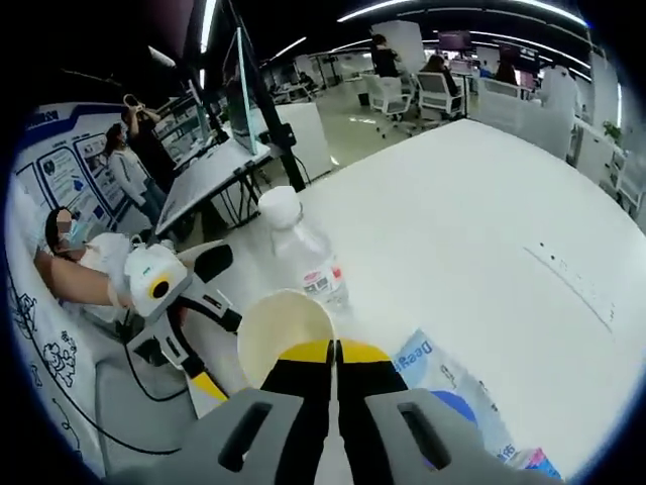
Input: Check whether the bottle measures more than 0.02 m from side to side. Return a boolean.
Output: true
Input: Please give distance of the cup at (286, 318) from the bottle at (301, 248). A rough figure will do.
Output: 0.06 m
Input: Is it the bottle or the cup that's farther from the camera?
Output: the bottle
